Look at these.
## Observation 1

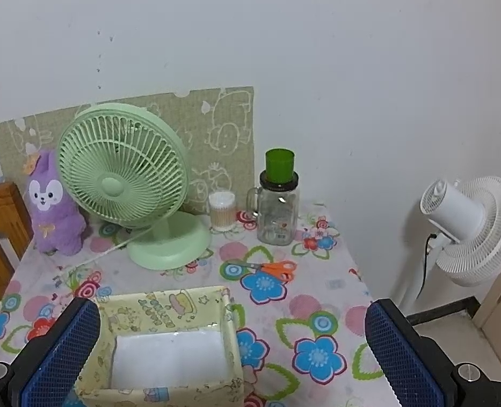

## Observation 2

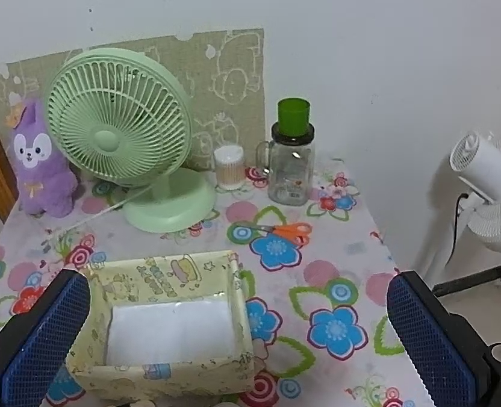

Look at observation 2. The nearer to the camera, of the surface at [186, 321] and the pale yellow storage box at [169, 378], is the pale yellow storage box at [169, 378].
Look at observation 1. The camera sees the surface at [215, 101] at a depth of 63.3 cm.
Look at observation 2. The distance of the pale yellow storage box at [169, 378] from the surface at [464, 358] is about 33.7 cm.
